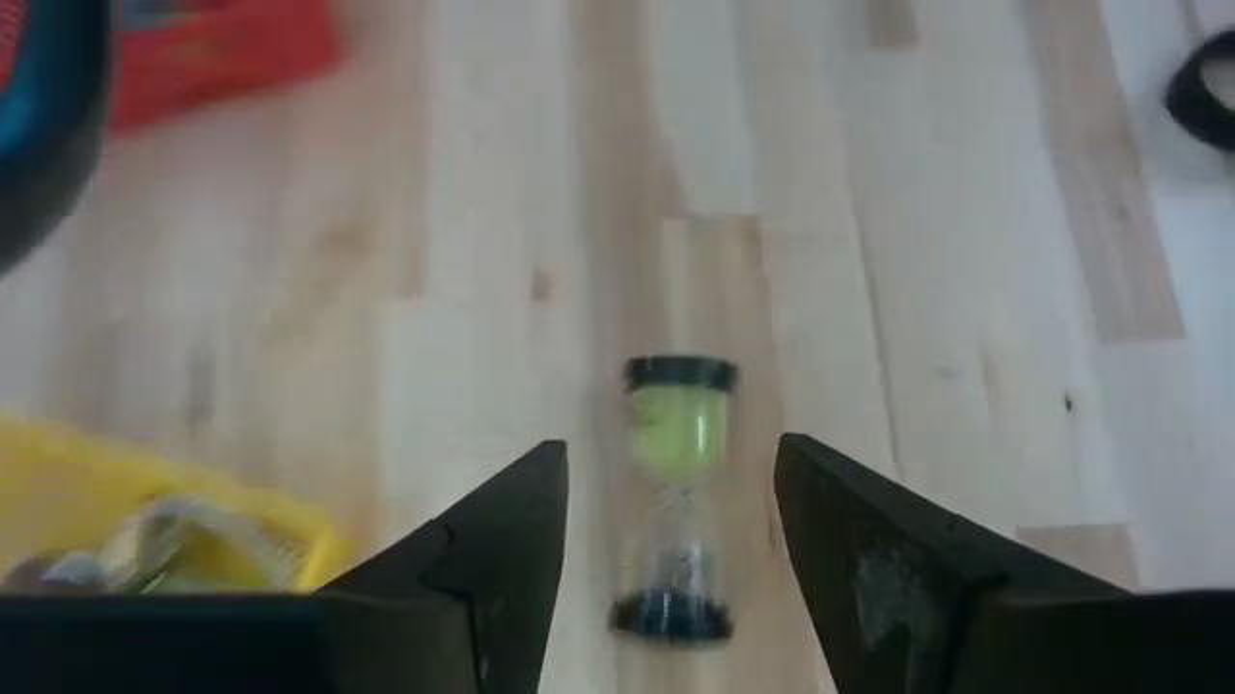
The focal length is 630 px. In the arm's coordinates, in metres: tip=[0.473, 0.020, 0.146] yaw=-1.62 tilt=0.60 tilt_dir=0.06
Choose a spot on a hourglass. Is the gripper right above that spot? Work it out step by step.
Hourglass: pixel (678, 490)
Where the gripper would land: (677, 490)
Offset right in the image ≈ 0.001 m
Offset up in the image ≈ 0.000 m
Image right, in the arm's axes = (cos(yaw), sin(yaw)) = (cos(-1.62), sin(-1.62)) = (-0.049, -0.999)
Image up, in the arm's axes = (-sin(yaw), cos(yaw)) = (0.999, -0.049)
Move = offset right · image right + offset up · image up = 0.001 · (-0.049, -0.999) + 0.000 · (0.999, -0.049) = (0.000, -0.001) m
Goal = tip + move = (0.473, 0.020) + (0.000, -0.001) = (0.473, 0.019) m
Length of the move = √(0.000² + (-0.001)²) = 0.001 m
Lined up (within 0.02 m)? 0.001 < 0.02, so yes
